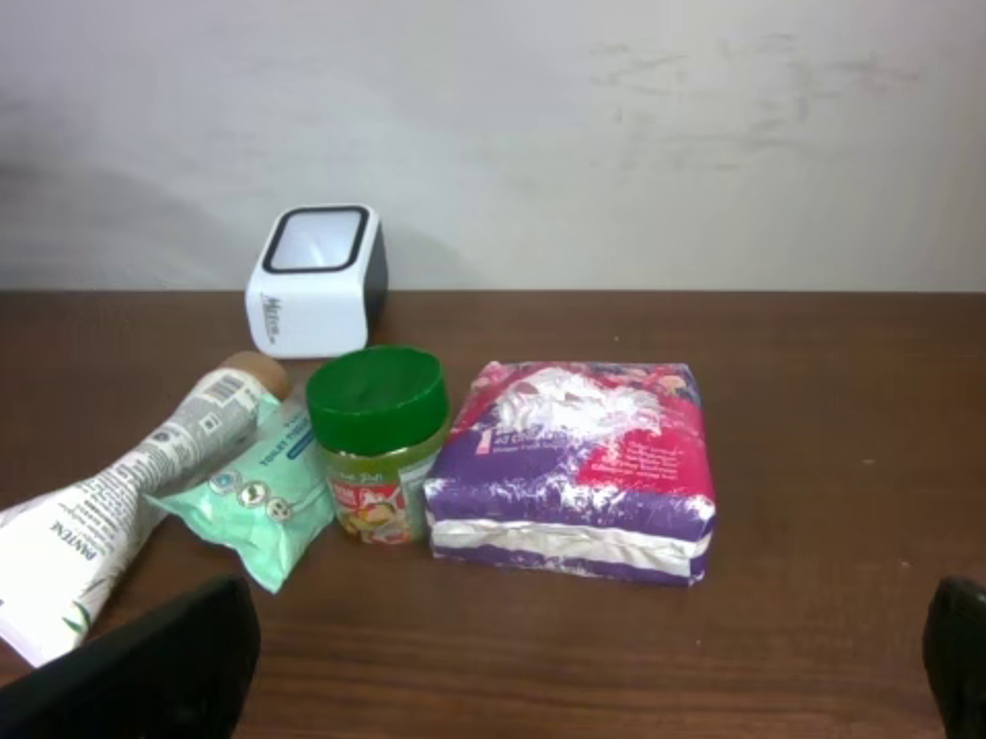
Operator: Which side of the tube, right or left from the camera's view, can a gripper come in from sideways with no risk of bumping the green lid?
Robot: left
Operator: If the tube and the green lid swapped places, which way would the green lid have to move across the image, left or right?
Robot: left
Operator: If a scanner read this picture from top to bottom, which of the green lid or the tube would get scanned first?
Robot: the green lid
